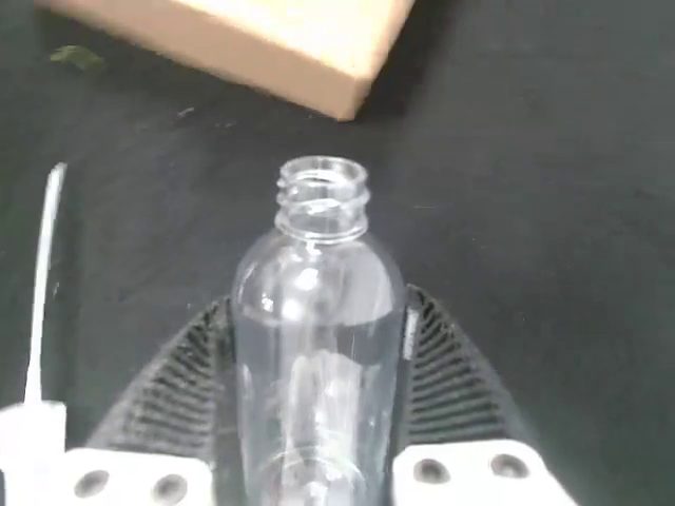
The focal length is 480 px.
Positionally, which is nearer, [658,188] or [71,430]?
[71,430]

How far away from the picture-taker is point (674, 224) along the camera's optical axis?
231mm

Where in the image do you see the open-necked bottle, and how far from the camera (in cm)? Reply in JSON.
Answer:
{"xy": [317, 316], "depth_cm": 11.2}

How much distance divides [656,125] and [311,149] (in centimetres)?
17.1

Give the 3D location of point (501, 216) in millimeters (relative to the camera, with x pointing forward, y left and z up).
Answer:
(224, -79, 14)

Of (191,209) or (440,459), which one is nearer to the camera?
(440,459)

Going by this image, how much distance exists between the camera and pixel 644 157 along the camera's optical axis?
233mm

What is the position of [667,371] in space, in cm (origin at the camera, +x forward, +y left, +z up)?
(22.4, -15.7, -5.8)

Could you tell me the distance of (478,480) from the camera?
0.075 meters

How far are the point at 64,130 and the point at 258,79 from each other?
87 mm

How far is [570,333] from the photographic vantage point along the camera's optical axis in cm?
22.1

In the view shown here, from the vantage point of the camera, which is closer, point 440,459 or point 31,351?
point 440,459

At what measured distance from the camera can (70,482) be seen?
2.92 inches

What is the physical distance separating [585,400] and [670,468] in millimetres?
53

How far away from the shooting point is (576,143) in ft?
0.757

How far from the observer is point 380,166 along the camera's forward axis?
220 mm

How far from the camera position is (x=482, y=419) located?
8.8cm

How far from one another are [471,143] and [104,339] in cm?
18.5
